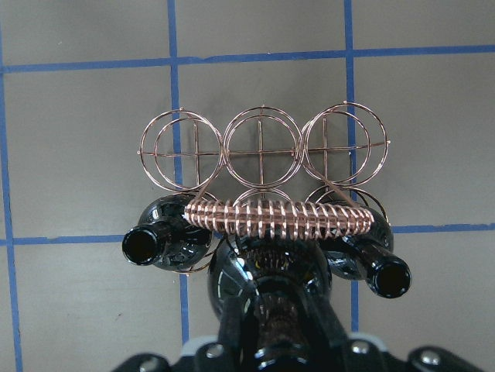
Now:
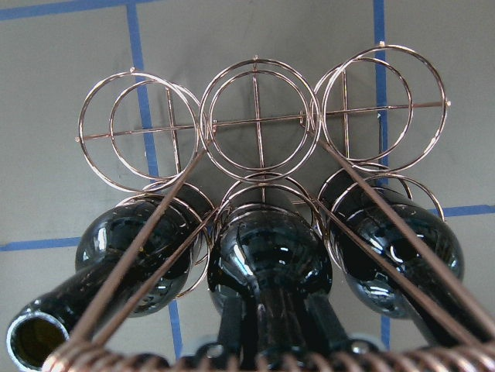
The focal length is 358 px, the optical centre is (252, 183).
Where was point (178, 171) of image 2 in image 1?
[199, 184]
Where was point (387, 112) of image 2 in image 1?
[355, 151]
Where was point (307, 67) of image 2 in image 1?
[298, 115]
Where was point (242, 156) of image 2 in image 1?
[247, 176]
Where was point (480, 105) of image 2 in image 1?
[424, 149]
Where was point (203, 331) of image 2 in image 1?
[206, 319]
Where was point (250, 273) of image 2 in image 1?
moved
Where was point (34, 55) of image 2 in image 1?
[99, 95]
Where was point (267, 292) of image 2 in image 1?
moved
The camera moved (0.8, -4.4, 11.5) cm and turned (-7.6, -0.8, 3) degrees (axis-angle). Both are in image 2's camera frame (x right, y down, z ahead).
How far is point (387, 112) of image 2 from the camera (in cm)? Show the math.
In image 1: (355, 151)
Lens distortion: small
Corrected for the turn = (355, 151) rotated by (7.6, 0.8, -3) degrees = (360, 96)
Disparity in x = 360 − 387 = -27 px
Pixels from centre = 360 − 252 = 108 px
Depth = (focal length × move right − pixels from centre × move ahead) ÷ disparity = (358 × 0.8 − 108 × 11.5) ÷ (-27) = (286.4 − 1242) ÷ (-27) = -955.6 ÷ (-27) = 35.4 cm
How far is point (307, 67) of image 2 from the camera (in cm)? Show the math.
In image 1: (298, 115)
Lens distortion: small
Corrected for the turn = (298, 115) rotated by (7.6, 0.8, -3) degrees = (300, 61)
Disparity in x = 300 − 307 = -7 px, too small to triangulate
Depth ≈ 34.9 cm
